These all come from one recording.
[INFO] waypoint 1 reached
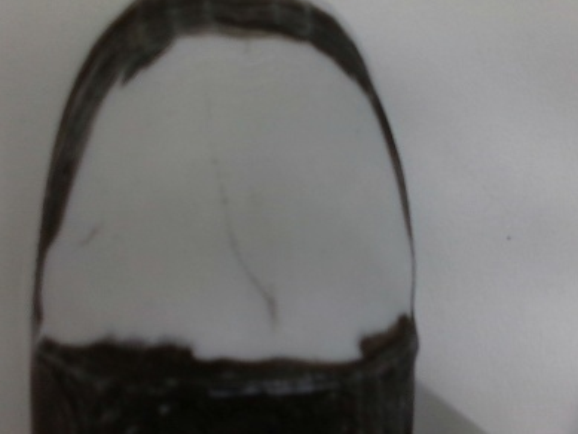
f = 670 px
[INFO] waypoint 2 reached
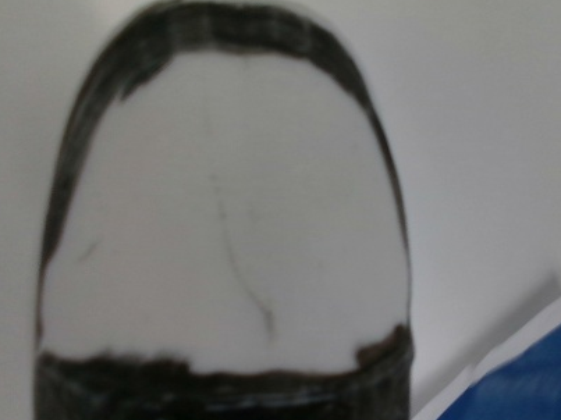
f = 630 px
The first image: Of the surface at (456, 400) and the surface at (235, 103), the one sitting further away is the surface at (456, 400).
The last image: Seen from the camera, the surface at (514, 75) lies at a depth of 192 mm.
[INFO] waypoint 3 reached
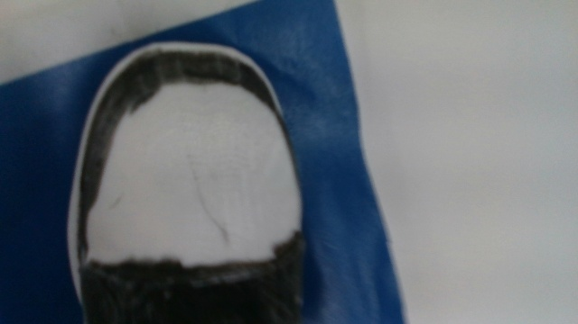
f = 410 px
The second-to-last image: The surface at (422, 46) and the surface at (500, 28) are 26 mm apart.
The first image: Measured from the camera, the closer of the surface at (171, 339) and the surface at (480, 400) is the surface at (171, 339).
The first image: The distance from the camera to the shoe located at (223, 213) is 87 mm.
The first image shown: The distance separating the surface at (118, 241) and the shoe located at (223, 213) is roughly 14 mm.
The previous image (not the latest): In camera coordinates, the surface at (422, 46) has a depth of 183 mm.
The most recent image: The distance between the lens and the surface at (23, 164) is 117 mm.
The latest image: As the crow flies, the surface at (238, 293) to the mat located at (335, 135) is 64 mm.
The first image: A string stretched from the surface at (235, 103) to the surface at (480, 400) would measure 76 mm.
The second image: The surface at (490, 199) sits 201 mm from the camera.
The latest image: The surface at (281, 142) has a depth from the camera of 121 mm.
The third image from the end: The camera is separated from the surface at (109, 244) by 89 mm.
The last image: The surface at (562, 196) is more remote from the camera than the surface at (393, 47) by 33 mm.
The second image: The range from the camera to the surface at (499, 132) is 196 mm.
